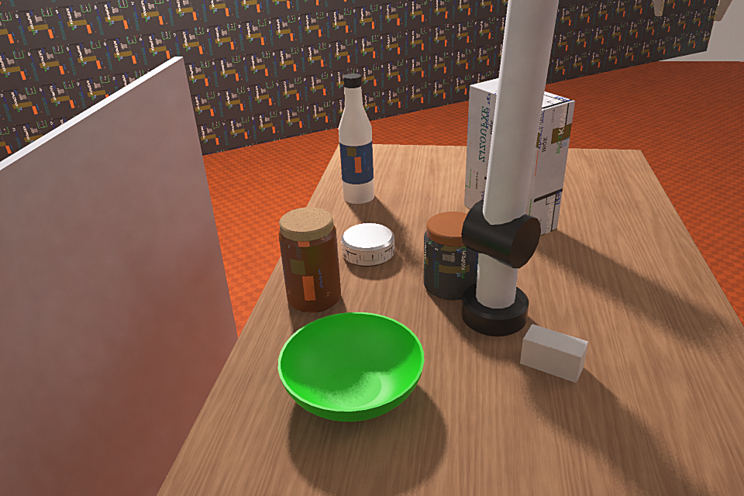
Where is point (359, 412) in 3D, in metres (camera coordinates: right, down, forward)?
(-0.013, 0.171, 0.630)

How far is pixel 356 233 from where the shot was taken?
0.971 metres

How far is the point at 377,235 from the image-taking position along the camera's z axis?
96.4 centimetres

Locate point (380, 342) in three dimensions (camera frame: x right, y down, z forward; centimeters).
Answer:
(1.1, 11.9, 76.3)

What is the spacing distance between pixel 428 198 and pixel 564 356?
19.85 inches

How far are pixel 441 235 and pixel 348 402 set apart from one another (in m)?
0.258

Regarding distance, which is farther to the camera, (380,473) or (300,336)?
(300,336)

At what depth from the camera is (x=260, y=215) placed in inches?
113.54

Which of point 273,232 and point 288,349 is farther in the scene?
point 273,232

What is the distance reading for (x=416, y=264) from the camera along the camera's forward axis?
0.951 metres

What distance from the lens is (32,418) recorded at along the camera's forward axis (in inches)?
36.53

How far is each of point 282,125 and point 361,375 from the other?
123.30 inches

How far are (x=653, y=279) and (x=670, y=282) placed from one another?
0.075 feet

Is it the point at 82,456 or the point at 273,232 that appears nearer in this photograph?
the point at 82,456

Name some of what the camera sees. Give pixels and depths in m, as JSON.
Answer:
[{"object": "jar", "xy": [448, 257], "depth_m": 0.825}, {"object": "box", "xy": [553, 353], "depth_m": 0.715}]

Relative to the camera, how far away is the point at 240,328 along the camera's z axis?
2.160 m

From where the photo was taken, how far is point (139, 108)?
119.1 centimetres

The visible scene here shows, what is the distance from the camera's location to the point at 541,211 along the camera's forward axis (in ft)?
3.220
